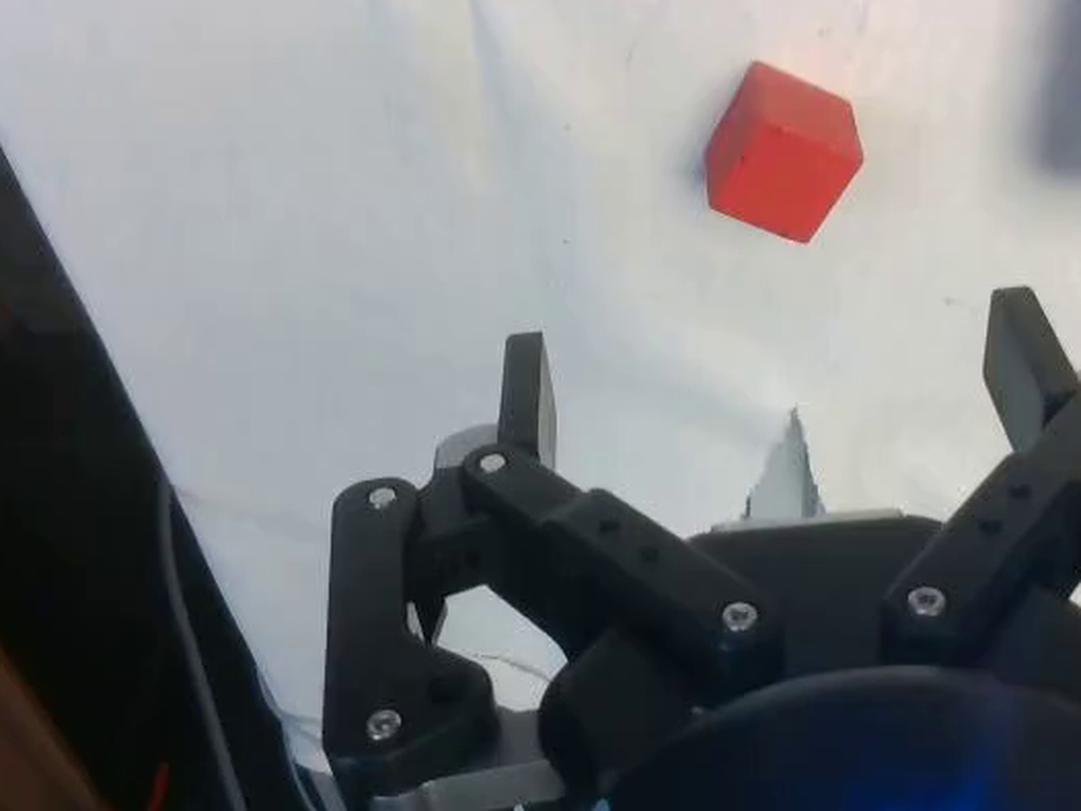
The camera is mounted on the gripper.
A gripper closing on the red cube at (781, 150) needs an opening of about 6.8cm.
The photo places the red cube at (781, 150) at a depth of 53.2cm.
